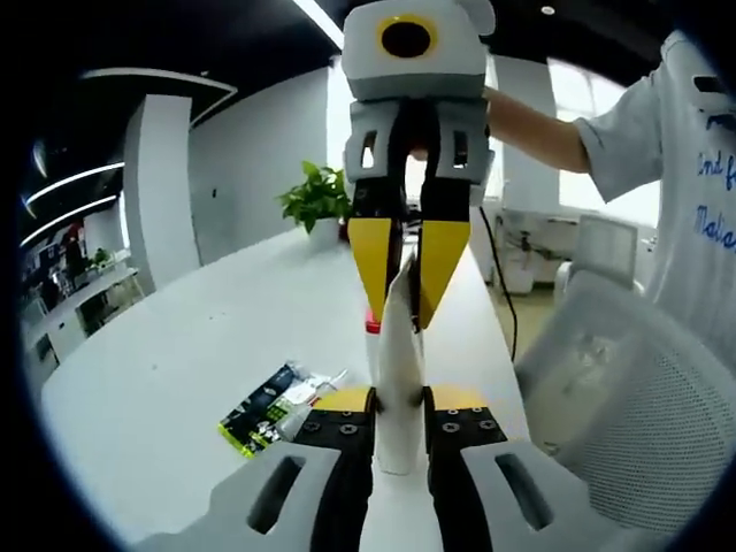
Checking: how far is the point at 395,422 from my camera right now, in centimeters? 10.6
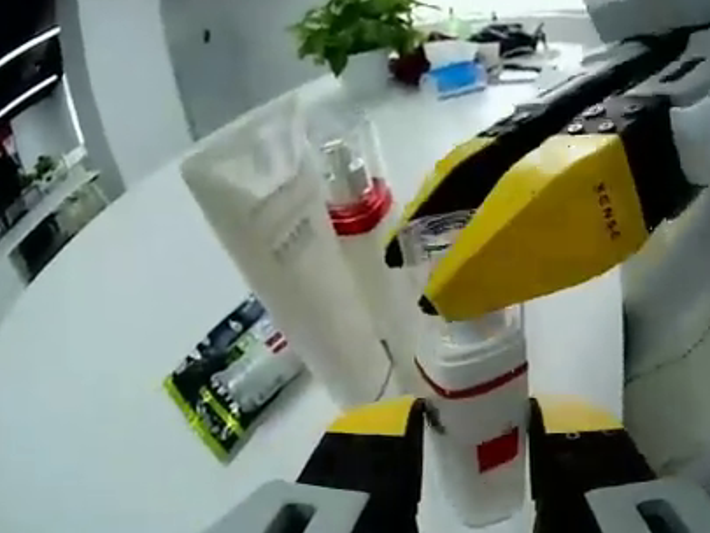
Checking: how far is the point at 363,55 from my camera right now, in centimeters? 83.2
